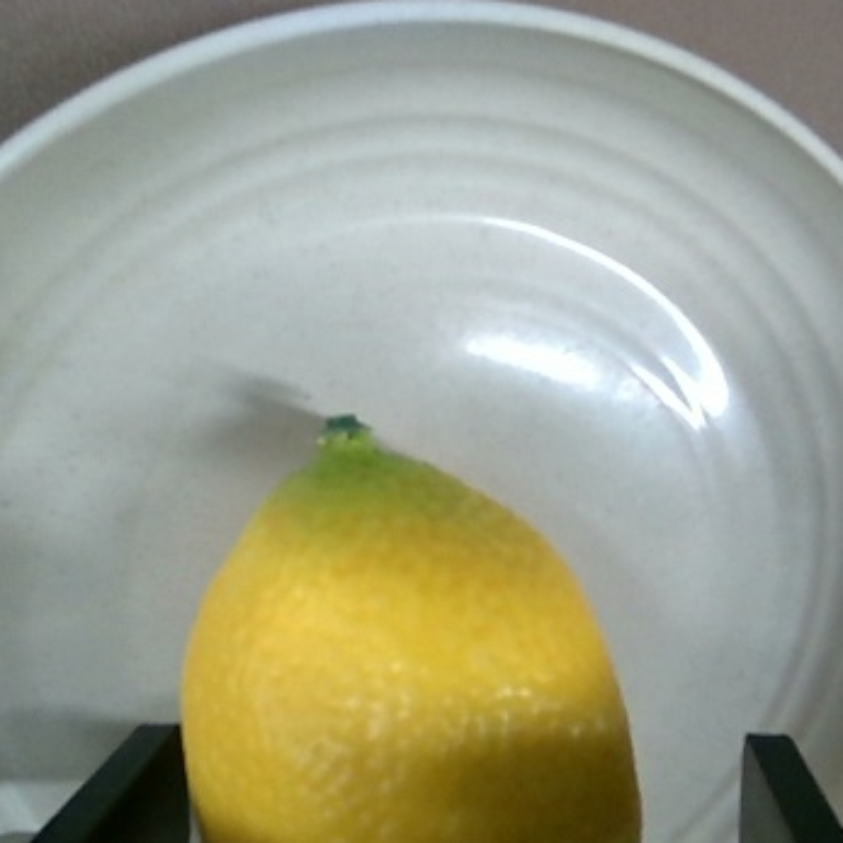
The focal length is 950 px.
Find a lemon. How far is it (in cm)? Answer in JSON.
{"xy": [409, 727], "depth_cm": 10.9}
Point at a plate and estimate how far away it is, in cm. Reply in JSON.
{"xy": [713, 314], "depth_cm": 16.7}
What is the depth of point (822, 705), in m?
0.193
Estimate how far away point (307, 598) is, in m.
0.115
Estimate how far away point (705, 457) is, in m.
0.177
